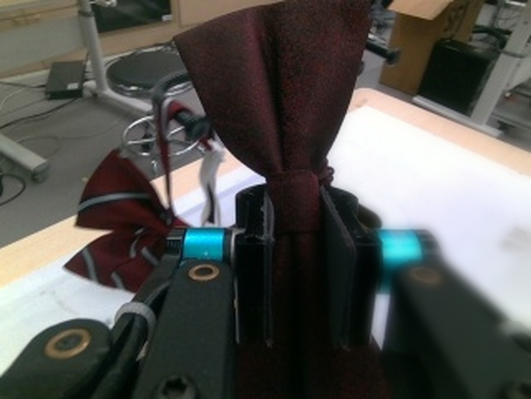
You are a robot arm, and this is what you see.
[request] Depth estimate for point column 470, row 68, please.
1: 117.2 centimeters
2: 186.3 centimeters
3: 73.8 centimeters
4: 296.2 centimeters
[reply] 2
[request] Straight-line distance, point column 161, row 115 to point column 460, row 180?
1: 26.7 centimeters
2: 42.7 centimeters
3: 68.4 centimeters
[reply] 2
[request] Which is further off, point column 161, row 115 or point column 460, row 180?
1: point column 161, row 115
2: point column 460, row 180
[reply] 2
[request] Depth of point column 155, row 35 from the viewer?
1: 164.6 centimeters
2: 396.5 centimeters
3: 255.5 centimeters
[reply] 3
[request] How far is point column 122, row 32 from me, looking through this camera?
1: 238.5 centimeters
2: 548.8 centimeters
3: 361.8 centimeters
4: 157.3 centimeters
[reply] 1
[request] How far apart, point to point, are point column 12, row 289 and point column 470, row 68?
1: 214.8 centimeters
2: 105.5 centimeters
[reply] 1
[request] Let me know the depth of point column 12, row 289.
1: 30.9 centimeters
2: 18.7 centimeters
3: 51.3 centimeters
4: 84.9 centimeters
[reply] 1
